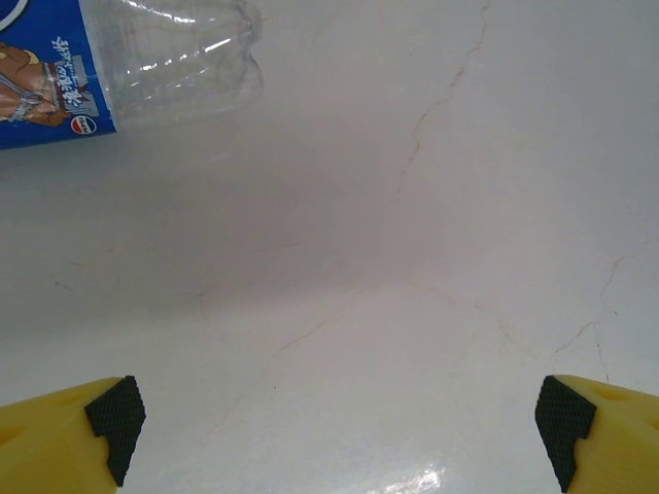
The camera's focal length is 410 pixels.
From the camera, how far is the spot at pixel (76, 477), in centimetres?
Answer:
7.3 centimeters.
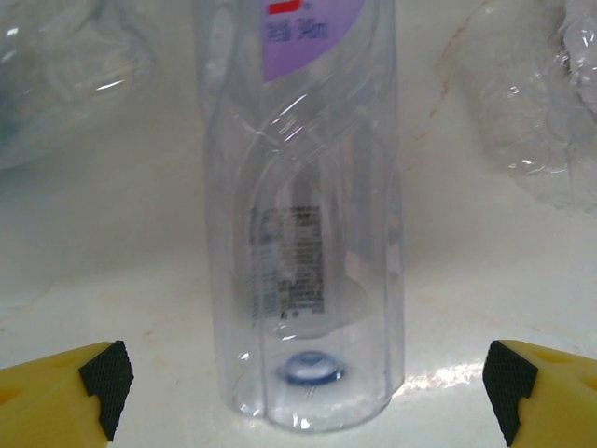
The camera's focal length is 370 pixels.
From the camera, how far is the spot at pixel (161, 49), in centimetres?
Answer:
13.1 centimeters.
